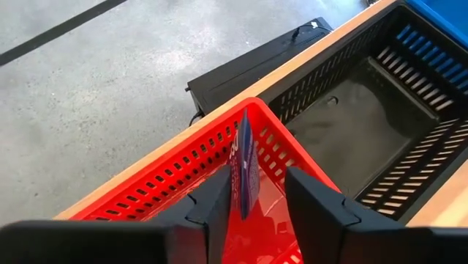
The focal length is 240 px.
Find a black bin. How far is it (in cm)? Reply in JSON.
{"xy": [369, 105], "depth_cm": 21.5}
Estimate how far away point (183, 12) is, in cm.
130.9
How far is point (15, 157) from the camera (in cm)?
101.8
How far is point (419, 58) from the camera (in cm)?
20.0
